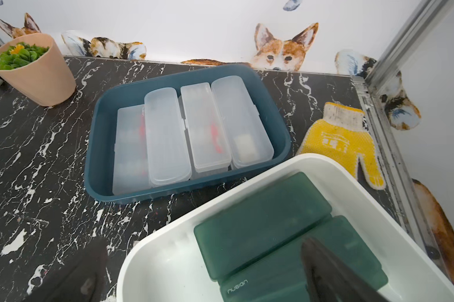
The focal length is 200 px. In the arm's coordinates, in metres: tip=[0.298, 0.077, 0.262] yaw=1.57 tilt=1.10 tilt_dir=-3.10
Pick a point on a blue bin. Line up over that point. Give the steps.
Blue bin: pixel (126, 95)
Going straight down, the gripper lands at: (216, 273)
Offset right in the image ≈ -0.199 m
Offset up in the image ≈ 0.317 m
Image right, in the arm's axes = (cos(yaw), sin(yaw)) = (cos(1.57), sin(1.57)) = (0.001, 1.000)
Image up, in the arm's axes = (-sin(yaw), cos(yaw)) = (-1.000, 0.001)
Move = offset right × image right + offset up × image up = -0.199 × (0.001, 1.000) + 0.317 × (-1.000, 0.001) = (-0.317, -0.199) m
Target = tip + move = (0.298, 0.077) + (-0.317, -0.199) = (-0.019, -0.122) m
Length of the move = √((-0.317)² + (-0.199)²) = 0.374 m
Lined up before the move (within 0.02 m)? 0.374 ≥ 0.02, so no
